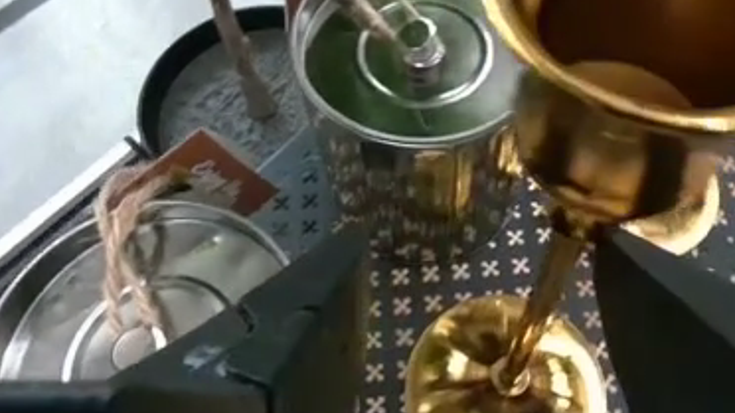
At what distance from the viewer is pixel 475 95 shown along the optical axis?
0.577ft

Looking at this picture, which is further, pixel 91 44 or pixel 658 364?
pixel 91 44

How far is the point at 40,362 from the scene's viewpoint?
155 mm

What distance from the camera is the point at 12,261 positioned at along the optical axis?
420mm

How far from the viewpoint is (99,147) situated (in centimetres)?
154.0

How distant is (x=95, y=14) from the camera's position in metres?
1.748

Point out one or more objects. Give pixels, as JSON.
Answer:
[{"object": "brass candlestick", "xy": [621, 91]}]

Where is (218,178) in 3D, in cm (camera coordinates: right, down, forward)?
(-3.9, -0.8, 17.2)

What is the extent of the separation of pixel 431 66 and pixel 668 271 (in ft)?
0.362

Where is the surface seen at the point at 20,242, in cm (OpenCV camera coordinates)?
(-21.7, 2.1, 42.6)

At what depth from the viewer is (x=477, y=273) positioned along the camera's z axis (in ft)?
0.805

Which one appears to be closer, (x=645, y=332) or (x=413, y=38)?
(x=645, y=332)

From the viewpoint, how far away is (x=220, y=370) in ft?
0.210

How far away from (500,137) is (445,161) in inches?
0.68

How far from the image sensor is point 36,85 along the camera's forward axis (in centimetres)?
165.3

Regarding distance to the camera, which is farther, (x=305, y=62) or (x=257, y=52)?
(x=257, y=52)

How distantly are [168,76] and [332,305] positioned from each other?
0.318 metres

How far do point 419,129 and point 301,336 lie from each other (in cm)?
11.1
